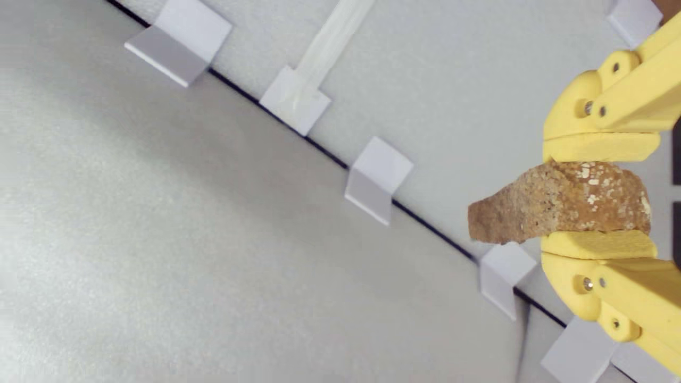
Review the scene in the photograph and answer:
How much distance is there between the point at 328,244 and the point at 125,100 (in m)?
0.260

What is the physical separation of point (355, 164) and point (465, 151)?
0.155 metres

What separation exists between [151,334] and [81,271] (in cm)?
7.9

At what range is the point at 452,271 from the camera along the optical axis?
0.547 metres

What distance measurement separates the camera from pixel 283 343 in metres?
0.387

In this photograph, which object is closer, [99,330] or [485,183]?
[99,330]

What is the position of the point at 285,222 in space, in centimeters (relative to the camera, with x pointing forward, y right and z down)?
(43.5, -4.8, 2.6)

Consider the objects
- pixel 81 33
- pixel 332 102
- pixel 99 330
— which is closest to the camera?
pixel 99 330

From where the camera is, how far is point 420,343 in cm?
46.2

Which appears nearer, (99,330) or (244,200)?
(99,330)

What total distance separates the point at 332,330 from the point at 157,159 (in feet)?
0.812

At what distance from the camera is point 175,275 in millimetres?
361

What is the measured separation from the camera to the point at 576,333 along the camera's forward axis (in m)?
0.521

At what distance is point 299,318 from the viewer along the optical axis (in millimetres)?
403

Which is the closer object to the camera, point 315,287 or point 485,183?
point 315,287

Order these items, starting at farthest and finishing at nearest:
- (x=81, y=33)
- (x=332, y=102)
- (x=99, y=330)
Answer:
1. (x=332, y=102)
2. (x=81, y=33)
3. (x=99, y=330)

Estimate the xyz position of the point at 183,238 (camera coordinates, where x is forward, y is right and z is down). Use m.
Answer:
(0.375, -0.138, 0.037)

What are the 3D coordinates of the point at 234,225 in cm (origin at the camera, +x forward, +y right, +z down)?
(40.3, -9.7, 2.7)

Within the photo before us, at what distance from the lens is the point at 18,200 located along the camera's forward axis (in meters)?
0.329

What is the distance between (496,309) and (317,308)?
0.281 m

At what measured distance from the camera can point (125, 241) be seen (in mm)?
352

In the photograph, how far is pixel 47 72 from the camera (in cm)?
37.4

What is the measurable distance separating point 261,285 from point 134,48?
29.0 cm
